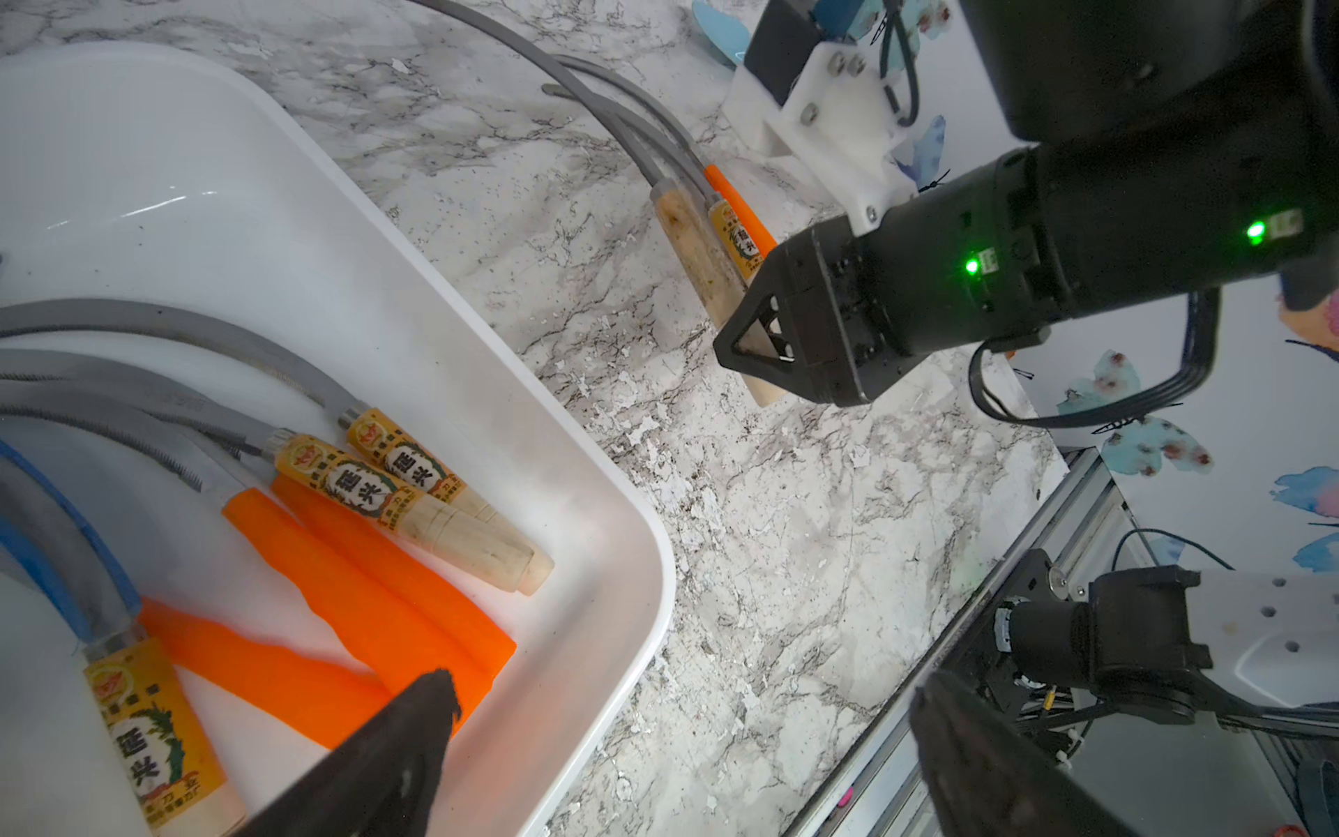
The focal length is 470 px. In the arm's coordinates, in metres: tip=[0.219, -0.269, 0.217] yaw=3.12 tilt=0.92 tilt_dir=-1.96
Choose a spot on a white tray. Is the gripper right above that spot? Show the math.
White tray: pixel (174, 196)
Where the gripper would land: (522, 643)
Offset right in the picture: about -0.210 m
Offset up in the picture: about 0.215 m
Picture right, in the arm's axes = (cos(yaw), sin(yaw)) = (cos(3.12), sin(3.12)) = (-1.000, 0.022)
Picture up, in the arm's axes = (-sin(yaw), cos(yaw)) = (-0.022, -1.000)
Move = offset right * picture right + offset up * picture up = -0.210 * (-1.000, 0.022) + 0.215 * (-0.022, -1.000) = (0.205, -0.220) m
Target = tip + move = (0.219, -0.269) + (0.205, -0.220) = (0.424, -0.489) m
Length of the move = sqrt(0.205^2 + (-0.220)^2) = 0.301 m
Lined up (within 0.02 m)? 0.301 >= 0.02, so no
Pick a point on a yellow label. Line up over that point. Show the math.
Yellow label: pixel (379, 440)
Where the gripper would land: (522, 643)
Offset right in the picture: about -0.088 m
Offset up in the picture: about 0.095 m
Picture right, in the arm's axes = (cos(yaw), sin(yaw)) = (cos(3.12), sin(3.12)) = (-1.000, 0.022)
Picture up, in the arm's axes = (-sin(yaw), cos(yaw)) = (-0.022, -1.000)
Move = offset right * picture right + offset up * picture up = -0.088 * (-1.000, 0.022) + 0.095 * (-0.022, -1.000) = (0.086, -0.097) m
Target = tip + move = (0.219, -0.269) + (0.086, -0.097) = (0.305, -0.366) m
Length of the move = sqrt(0.086^2 + (-0.097)^2) = 0.130 m
Already lined up (within 0.02 m)? 0.130 >= 0.02, so no
